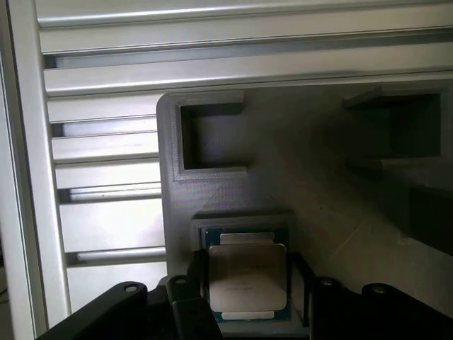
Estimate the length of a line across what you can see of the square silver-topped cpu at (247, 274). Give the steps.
Physical span ≈ 3.6 cm
Opposite edges: (247, 244), (247, 311)
Apparent span = 311 − 244 = 67 px
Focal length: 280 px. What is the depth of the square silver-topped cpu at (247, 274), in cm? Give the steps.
Distance from the camera = focal length × physical span ÷ apparent span = 280 × 3.6 ÷ 67 = 15.0 cm
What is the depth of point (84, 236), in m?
0.17
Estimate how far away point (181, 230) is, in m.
0.16
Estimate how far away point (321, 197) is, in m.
0.16
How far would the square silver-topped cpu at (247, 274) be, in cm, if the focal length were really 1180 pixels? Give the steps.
Distance from the camera = focal length × physical span ÷ apparent span = 1180 × 3.6 ÷ 67 = 63.4 cm
